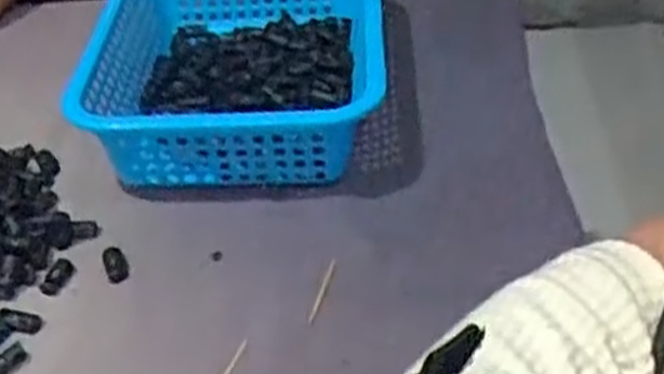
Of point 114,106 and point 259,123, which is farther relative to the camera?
point 114,106

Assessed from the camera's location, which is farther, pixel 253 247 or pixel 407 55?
pixel 407 55

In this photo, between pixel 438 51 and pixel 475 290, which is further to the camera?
pixel 438 51

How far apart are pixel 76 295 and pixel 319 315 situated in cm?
15.6

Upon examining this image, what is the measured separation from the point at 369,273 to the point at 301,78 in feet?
0.64

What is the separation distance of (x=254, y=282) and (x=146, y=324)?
0.257ft

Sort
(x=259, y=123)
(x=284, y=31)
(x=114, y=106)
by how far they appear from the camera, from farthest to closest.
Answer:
(x=284, y=31), (x=114, y=106), (x=259, y=123)

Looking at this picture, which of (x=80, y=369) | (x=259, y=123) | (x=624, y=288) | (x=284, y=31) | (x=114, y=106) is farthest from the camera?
(x=284, y=31)

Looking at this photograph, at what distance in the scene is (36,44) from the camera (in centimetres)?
81.8

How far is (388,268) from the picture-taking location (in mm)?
610

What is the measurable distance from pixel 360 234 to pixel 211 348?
14.2cm

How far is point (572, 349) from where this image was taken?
28.0 centimetres

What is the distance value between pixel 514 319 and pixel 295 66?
1.576ft

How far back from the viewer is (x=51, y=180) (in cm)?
68.2

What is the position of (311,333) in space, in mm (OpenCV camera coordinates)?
(-12, 89, 570)

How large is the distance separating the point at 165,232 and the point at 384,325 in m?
0.17

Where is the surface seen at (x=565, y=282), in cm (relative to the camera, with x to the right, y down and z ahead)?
(7.2, 3.0, 30.0)

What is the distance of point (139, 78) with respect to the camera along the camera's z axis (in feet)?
2.44

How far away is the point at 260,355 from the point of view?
1.818ft

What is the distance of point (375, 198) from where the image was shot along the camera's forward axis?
0.68m

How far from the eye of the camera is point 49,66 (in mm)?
781

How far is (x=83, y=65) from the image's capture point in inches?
25.76

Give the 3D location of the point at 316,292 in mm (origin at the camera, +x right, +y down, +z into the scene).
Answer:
(-10, 67, 595)
